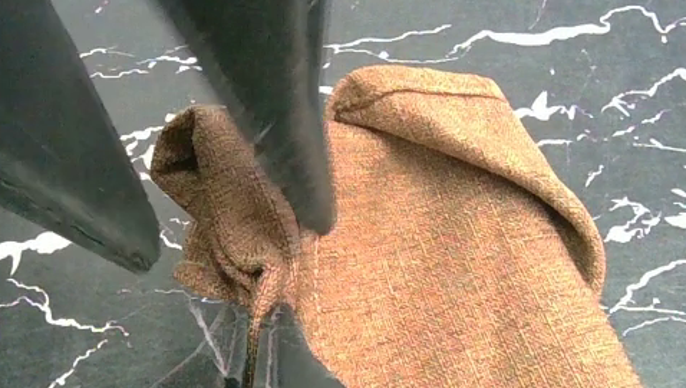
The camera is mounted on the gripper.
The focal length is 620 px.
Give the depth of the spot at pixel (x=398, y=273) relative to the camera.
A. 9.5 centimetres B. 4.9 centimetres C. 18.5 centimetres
C. 18.5 centimetres
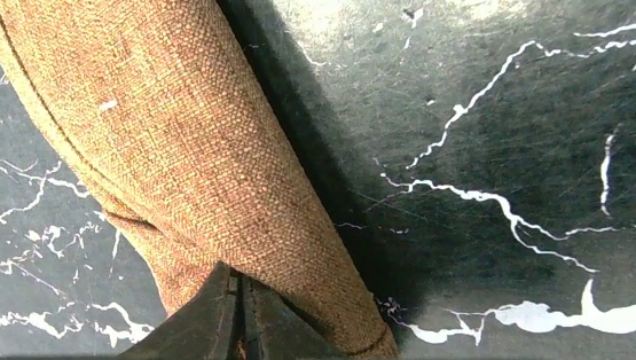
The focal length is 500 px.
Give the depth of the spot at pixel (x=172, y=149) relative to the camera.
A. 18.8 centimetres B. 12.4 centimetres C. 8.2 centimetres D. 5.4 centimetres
B. 12.4 centimetres
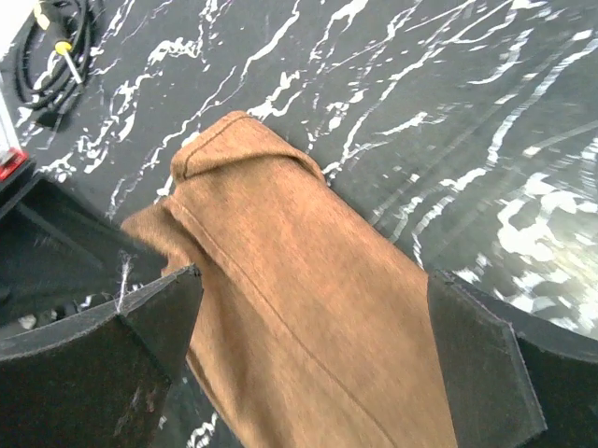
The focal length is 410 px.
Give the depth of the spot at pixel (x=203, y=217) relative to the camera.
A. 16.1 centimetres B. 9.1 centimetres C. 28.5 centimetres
C. 28.5 centimetres
